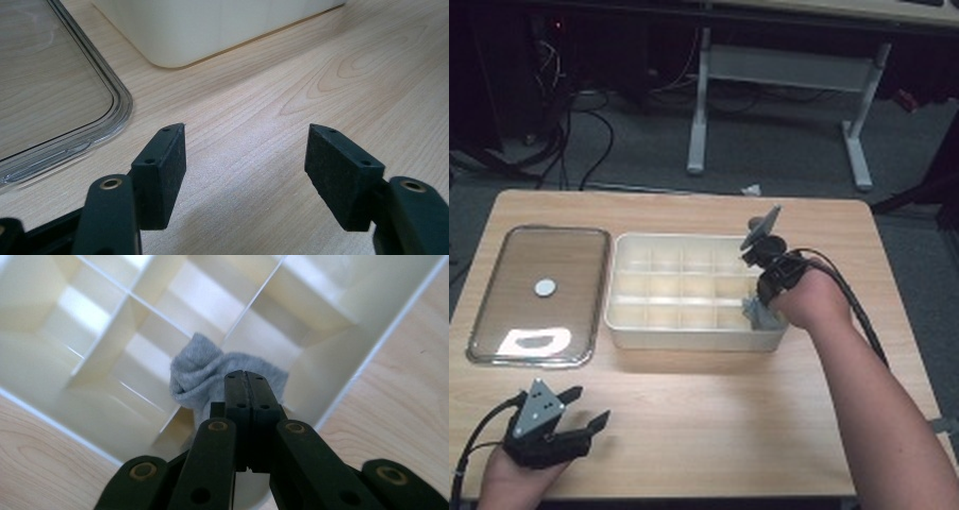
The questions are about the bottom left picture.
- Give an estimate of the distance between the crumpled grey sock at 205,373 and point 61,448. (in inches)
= 5.6
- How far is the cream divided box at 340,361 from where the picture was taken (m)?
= 0.126
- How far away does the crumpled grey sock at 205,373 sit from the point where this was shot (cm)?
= 11.9
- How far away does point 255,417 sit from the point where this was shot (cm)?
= 7.7
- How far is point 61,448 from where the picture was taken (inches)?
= 7.0
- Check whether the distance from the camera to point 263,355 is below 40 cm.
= yes
